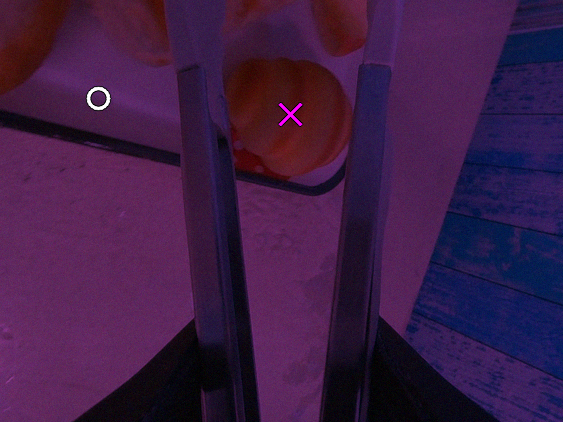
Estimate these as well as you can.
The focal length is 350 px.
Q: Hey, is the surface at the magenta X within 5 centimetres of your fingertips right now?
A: No.
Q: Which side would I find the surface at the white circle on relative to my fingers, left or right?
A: Left.
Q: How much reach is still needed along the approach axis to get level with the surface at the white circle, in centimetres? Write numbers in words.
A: Nine centimetres.
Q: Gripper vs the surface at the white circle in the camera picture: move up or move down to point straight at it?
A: Up.
